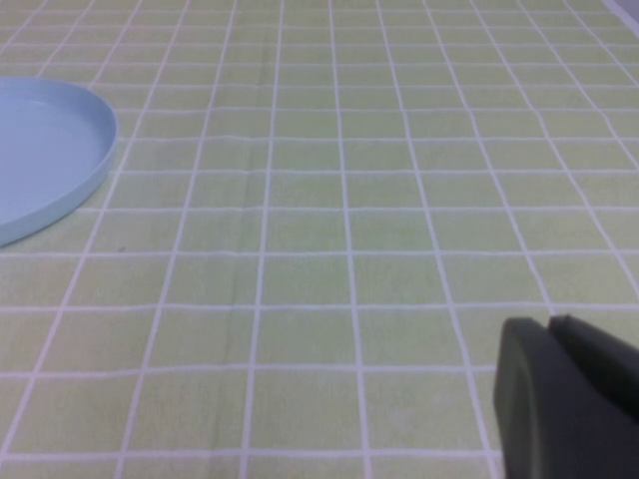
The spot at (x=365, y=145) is 0 mm above the table.
